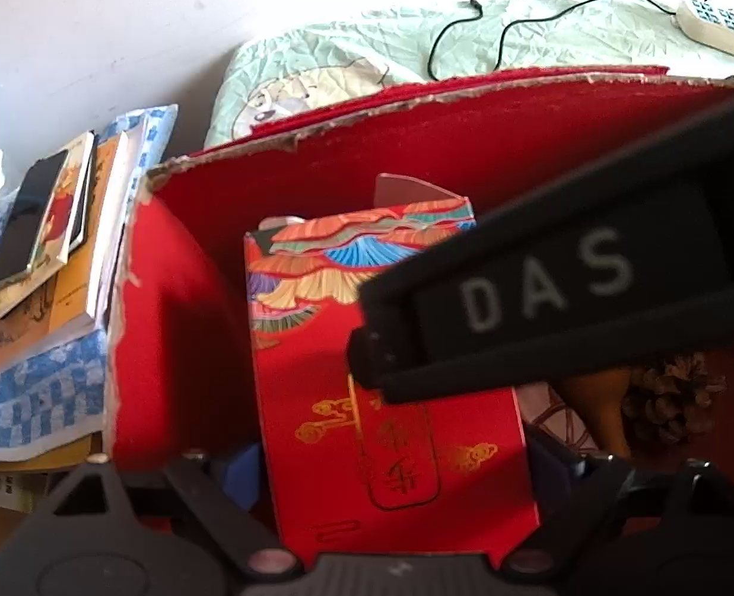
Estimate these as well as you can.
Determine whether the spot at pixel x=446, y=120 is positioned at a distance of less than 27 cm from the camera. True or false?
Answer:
True.
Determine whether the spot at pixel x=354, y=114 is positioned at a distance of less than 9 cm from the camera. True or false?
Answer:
False.
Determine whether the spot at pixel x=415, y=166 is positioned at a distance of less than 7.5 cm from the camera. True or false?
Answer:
False.
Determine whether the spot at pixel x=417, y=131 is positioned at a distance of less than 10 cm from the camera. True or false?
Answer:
False.
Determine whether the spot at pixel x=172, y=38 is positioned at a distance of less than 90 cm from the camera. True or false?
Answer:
True.
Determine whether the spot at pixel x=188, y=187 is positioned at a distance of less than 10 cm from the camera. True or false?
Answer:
False.
